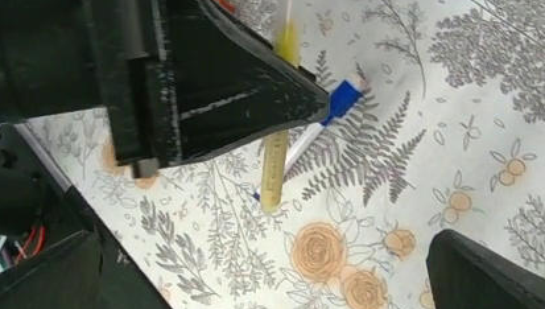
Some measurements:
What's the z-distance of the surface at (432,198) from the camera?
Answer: 34.7 cm.
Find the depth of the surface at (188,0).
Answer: 21.2 cm.
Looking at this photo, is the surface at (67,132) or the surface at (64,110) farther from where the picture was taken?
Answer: The surface at (67,132).
